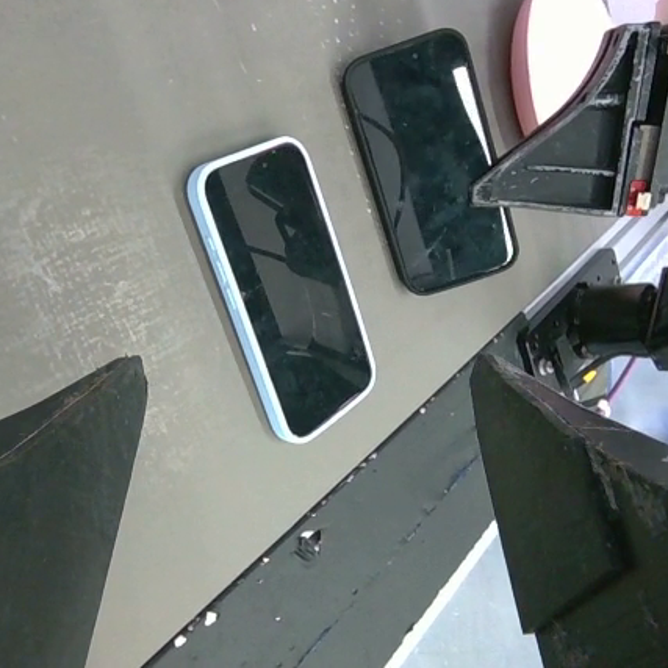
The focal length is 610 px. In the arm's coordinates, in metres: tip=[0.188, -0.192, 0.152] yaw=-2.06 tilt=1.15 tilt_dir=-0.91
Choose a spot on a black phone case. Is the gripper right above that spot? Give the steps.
Black phone case: at (399, 46)
Going straight down, the gripper lands at: (84, 367)
Gap right in the picture ≈ 0.188 m
Gap up in the picture ≈ 0.201 m
Picture right, in the arm's axes = (cos(yaw), sin(yaw)) = (cos(-2.06), sin(-2.06)) = (-0.470, -0.883)
Picture up, in the arm's axes = (-sin(yaw), cos(yaw)) = (0.883, -0.470)
Move = gap right × picture right + gap up × picture up = 0.188 × (-0.470, -0.883) + 0.201 × (0.883, -0.470) = (0.089, -0.260) m
Target = tip + move = (0.188, -0.192) + (0.089, -0.260) = (0.277, -0.452) m
Length of the move = √(0.089² + (-0.260)²) = 0.275 m
Lined up (within 0.02 m)? 0.275 ≥ 0.02, so no
